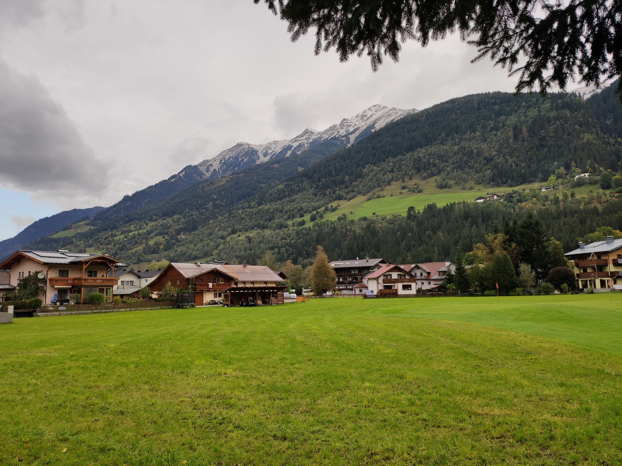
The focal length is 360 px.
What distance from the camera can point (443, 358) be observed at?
1345 centimetres

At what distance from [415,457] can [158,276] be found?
76.7 m

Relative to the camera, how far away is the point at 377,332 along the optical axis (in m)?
20.3

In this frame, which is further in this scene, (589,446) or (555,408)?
(555,408)

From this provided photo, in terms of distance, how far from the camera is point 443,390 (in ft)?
31.7

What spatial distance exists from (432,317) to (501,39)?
24.5 metres

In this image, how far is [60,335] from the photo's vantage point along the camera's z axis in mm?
20328

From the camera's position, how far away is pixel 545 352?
14.2 m

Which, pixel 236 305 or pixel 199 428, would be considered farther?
pixel 236 305

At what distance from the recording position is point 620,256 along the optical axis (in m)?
77.1

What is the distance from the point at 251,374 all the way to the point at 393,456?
19.8 feet

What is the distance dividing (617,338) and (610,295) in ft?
157

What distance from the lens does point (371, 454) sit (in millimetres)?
6262

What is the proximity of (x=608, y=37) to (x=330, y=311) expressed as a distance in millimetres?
35398

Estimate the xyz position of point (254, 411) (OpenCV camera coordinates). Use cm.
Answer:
(-127, 402, 811)

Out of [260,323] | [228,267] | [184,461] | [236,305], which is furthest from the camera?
[228,267]

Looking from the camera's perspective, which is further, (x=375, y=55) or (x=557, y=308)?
(x=557, y=308)

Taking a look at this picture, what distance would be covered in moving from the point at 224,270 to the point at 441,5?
71.6 metres

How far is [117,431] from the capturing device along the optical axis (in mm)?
7117

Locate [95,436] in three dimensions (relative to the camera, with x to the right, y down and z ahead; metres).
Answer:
(-4.11, 3.88, 6.87)

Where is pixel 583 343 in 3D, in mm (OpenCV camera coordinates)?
(12008, 4869, 15906)

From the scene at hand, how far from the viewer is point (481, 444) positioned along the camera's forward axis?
664 cm

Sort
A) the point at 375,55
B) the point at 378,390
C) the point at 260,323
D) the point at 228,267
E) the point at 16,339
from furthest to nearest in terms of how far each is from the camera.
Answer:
the point at 228,267 > the point at 260,323 > the point at 16,339 > the point at 378,390 > the point at 375,55
